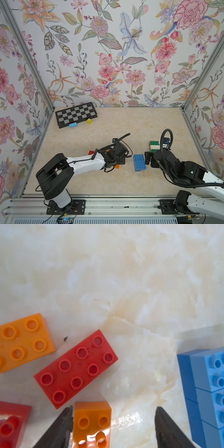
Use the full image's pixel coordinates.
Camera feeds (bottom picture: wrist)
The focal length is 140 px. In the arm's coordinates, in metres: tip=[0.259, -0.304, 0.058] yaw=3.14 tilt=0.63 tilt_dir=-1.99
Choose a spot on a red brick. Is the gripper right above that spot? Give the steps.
Red brick: at (76, 369)
Where the gripper would land: (101, 395)
Error right in the image ≈ -0.025 m
Error up in the image ≈ 0.027 m
Image right, in the arm's axes = (cos(yaw), sin(yaw)) = (cos(3.14), sin(3.14)) = (-1.000, 0.002)
Image up, in the arm's axes = (-sin(yaw), cos(yaw)) = (-0.002, -1.000)
Move = error right × image right + error up × image up = -0.025 × (-1.000, 0.002) + 0.027 × (-0.002, -1.000) = (0.025, -0.027) m
Goal = tip + move = (0.259, -0.304) + (0.025, -0.027) = (0.284, -0.331) m
Length of the move = √(0.025² + (-0.027)²) = 0.037 m
Lined up (within 0.02 m)? 0.037 ≥ 0.02, so no
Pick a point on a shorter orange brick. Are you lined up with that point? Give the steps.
Shorter orange brick: at (13, 344)
Where the gripper would land: (101, 395)
Error right in the image ≈ -0.071 m
Error up in the image ≈ 0.046 m
Image right, in the arm's axes = (cos(yaw), sin(yaw)) = (cos(3.14), sin(3.14)) = (-1.000, 0.002)
Image up, in the arm's axes = (-sin(yaw), cos(yaw)) = (-0.002, -1.000)
Move = error right × image right + error up × image up = -0.071 × (-1.000, 0.002) + 0.046 × (-0.002, -1.000) = (0.071, -0.046) m
Goal = tip + move = (0.259, -0.304) + (0.071, -0.046) = (0.330, -0.350) m
Length of the move = √(0.071² + (-0.046)²) = 0.085 m
Lined up (within 0.02 m)? 0.085 ≥ 0.02, so no
